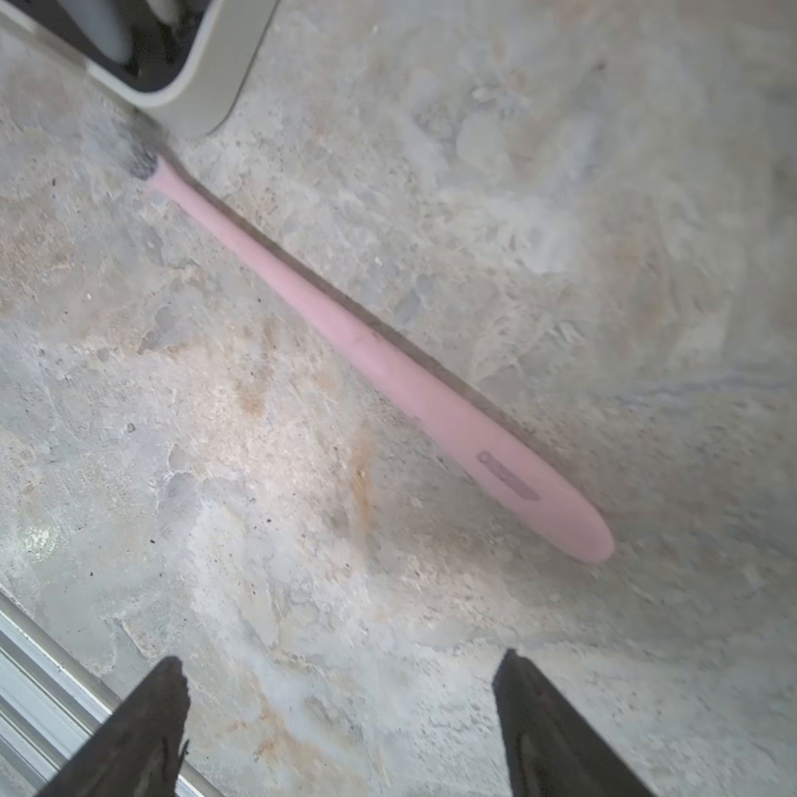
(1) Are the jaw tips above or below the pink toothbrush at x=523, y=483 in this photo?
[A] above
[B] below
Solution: B
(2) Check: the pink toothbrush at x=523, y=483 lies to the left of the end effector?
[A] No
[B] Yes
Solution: A
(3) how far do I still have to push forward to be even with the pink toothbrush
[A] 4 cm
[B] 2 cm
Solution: A
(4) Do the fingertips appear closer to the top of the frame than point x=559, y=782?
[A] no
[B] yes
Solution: B
